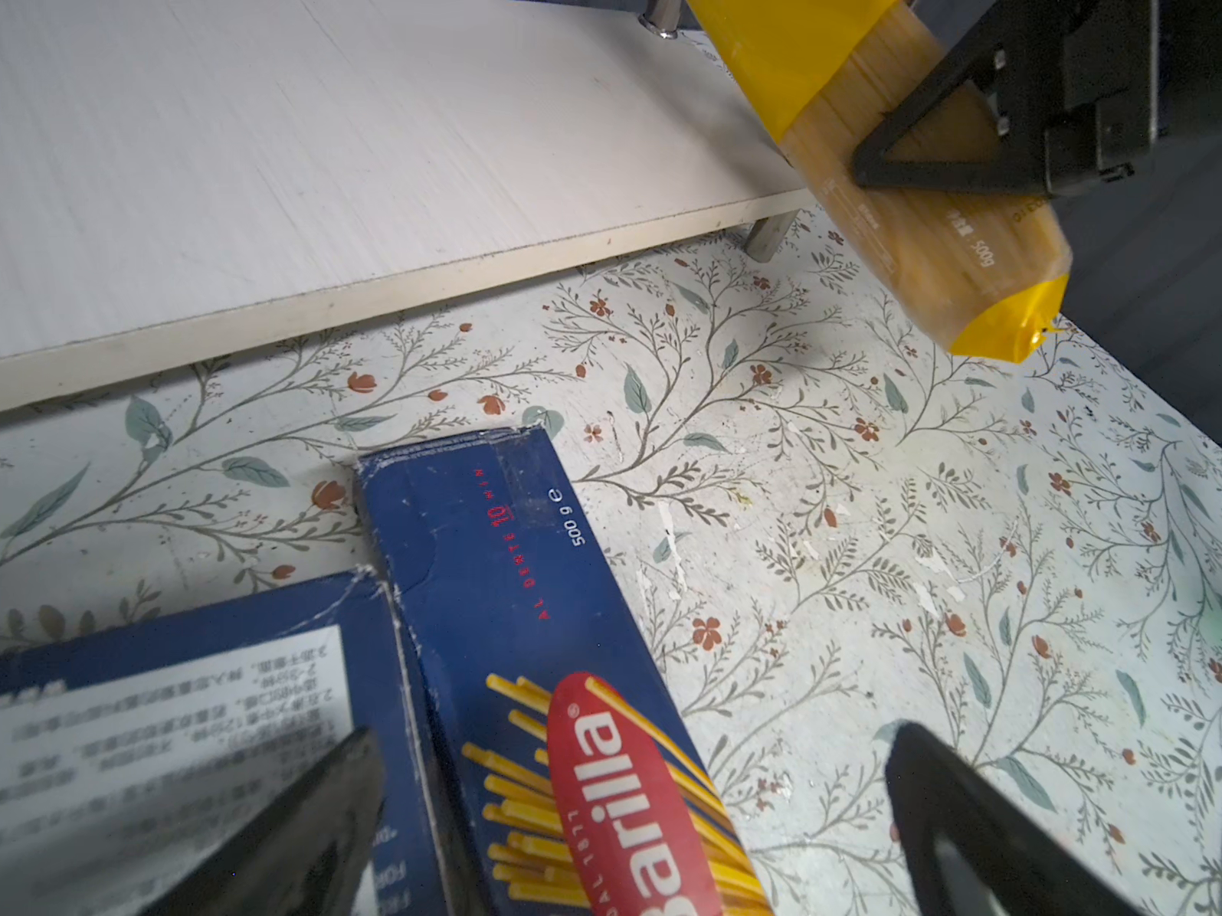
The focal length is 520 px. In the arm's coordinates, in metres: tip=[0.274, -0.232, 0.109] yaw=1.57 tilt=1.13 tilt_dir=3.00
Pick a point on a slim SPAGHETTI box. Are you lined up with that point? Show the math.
Slim SPAGHETTI box: at (586, 793)
Going straight down, the gripper lands at: (568, 796)
Gap right in the picture ≈ 0.005 m
Gap up in the picture ≈ 0.000 m
Picture right, in the arm's axes = (cos(yaw), sin(yaw)) = (cos(1.57), sin(1.57)) = (0.001, 1.000)
Picture up, in the arm's axes = (-sin(yaw), cos(yaw)) = (-1.000, 0.001)
Move = gap right × picture right + gap up × picture up = 0.005 × (0.001, 1.000) + 0.000 × (-1.000, 0.001) = (0.000, 0.005) m
New position = tip + move = (0.274, -0.232) + (0.000, 0.005) = (0.274, -0.227) m
Length of the move = √(0.000² + 0.005²) = 0.005 m
Lined up (within 0.02 m)? 0.005 < 0.02, so yes
